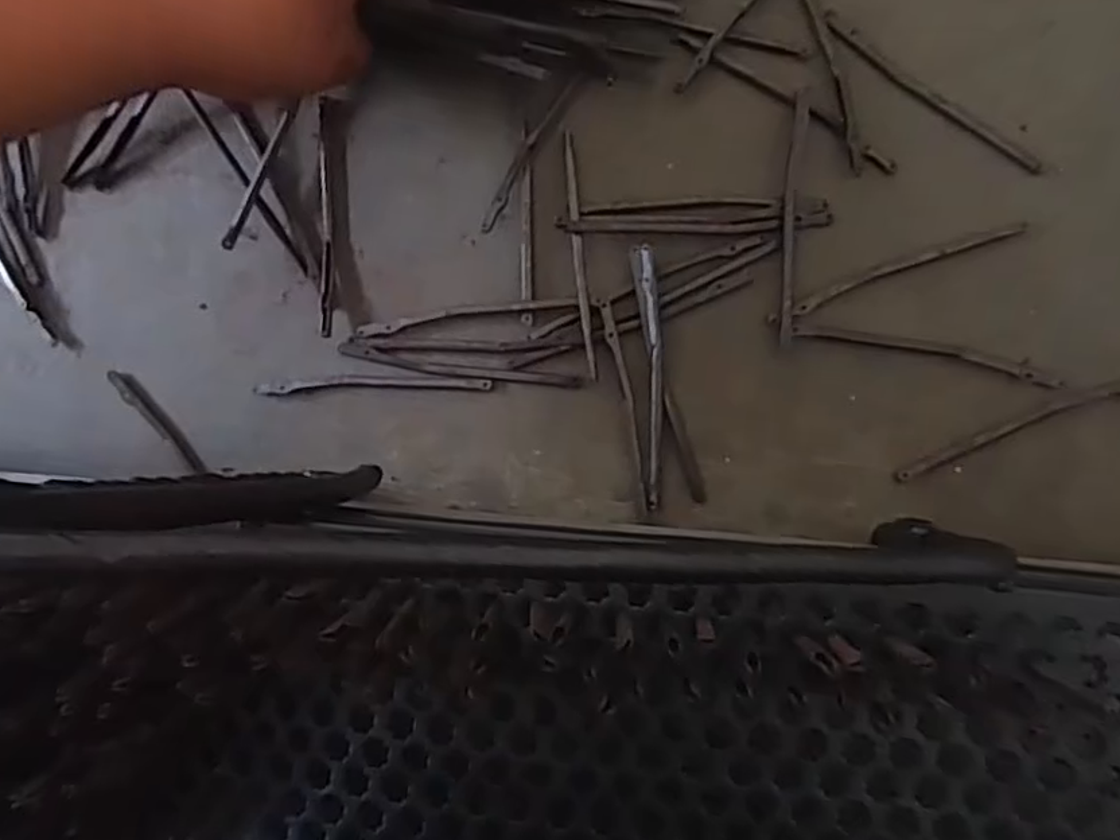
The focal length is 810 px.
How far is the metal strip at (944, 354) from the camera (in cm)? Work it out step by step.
Edge pixels: (796, 327), (1063, 382)
Real size ~ 9.9 cm
Apparent size = sqrt((1063 - 796)**2 + (382 - 327)**2) = 273 px
Distance from the camera = focal length * real size / apparent size = 810 * 9.9 / 273 = 29.4 cm
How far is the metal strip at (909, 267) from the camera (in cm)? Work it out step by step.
Edge pixels: (793, 309), (1024, 222)
Real size ~ 9.0 cm
Apparent size = sqrt((1024 - 793)**2 + (309 - 222)**2) = 247 px
Distance from the camera = focal length * real size / apparent size = 810 * 9.0 / 247 = 29.5 cm
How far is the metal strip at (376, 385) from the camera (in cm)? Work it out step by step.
Edge pixels: (258, 388), (493, 380)
Real size ~ 9.3 cm
Apparent size = sqrt((493 - 258)**2 + (388 - 380)**2) = 235 px
Distance from the camera = focal length * real size / apparent size = 810 * 9.3 / 235 = 32.1 cm
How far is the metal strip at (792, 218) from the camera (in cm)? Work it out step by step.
Edge pixels: (800, 92), (782, 345)
Real size ~ 9.4 cm
Apparent size = sqrt((800 - 782)**2 + (345 - 92)**2) = 254 px
Distance from the camera = focal length * real size / apparent size = 810 * 9.4 / 254 = 30.0 cm
